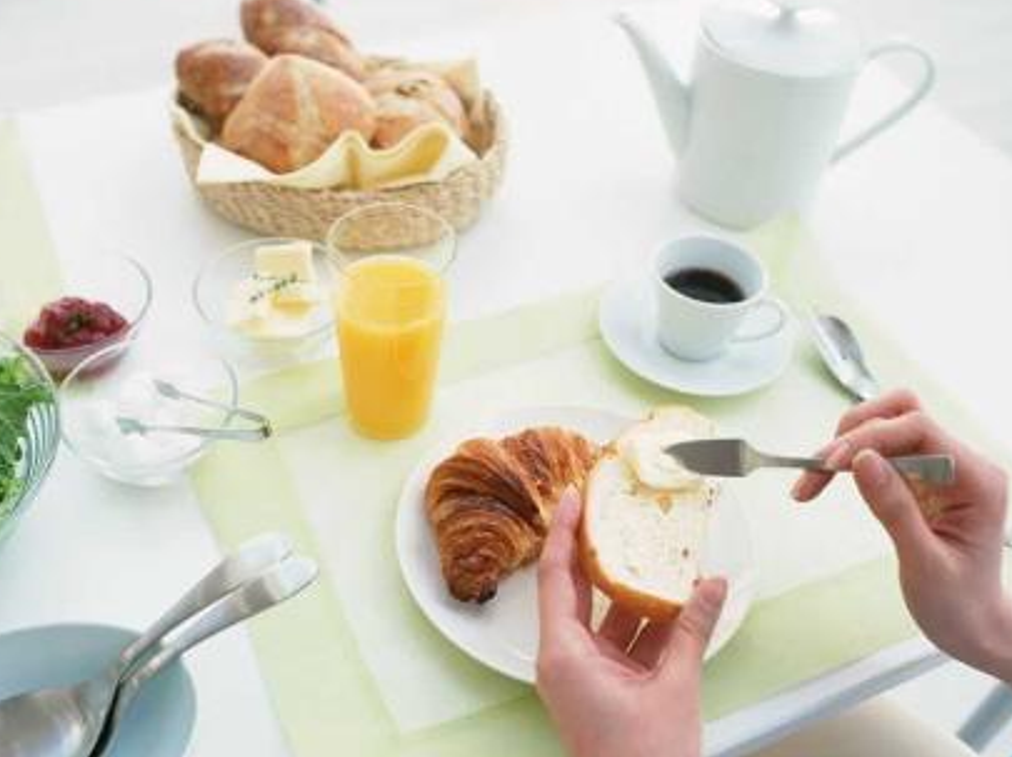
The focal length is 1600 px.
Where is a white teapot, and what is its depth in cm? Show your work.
Position in the image: (765, 103)
Edge pixels: (680, 163), (900, 41)
Size in pixels = sqrt((900 - 680)**2 + (163 - 41)**2) = 252 px
Real size ~ 18.2 cm
Depth = focal length * real size / size in pixels = 1600 * 18.2 / 252 = 115.6 cm
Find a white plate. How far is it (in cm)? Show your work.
Position in the image: (518, 593)
Edge pixels: (401, 560), (750, 548)
Size in pixels = sqrt((750 - 401)**2 + (560 - 548)**2) = 349 px
Real size ~ 20.3 cm
Depth = focal length * real size / size in pixels = 1600 * 20.3 / 349 = 93.1 cm
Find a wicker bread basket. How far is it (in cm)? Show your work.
Position in the image: (336, 203)
Edge pixels: (203, 196), (501, 178)
Size in pixels = sqrt((501 - 203)**2 + (196 - 178)**2) = 299 px
Real size ~ 21.6 cm
Depth = focal length * real size / size in pixels = 1600 * 21.6 / 299 = 115.6 cm
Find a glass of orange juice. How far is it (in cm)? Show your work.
Position in the image: (391, 313)
Edge pixels: (388, 438), (393, 203)
Size in pixels = sqrt((393 - 388)**2 + (438 - 203)**2) = 235 px
Real size ~ 14.9 cm
Depth = focal length * real size / size in pixels = 1600 * 14.9 / 235 = 101.4 cm
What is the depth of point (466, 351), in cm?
110.2
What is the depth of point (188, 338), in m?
1.096
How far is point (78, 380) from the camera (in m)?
1.041
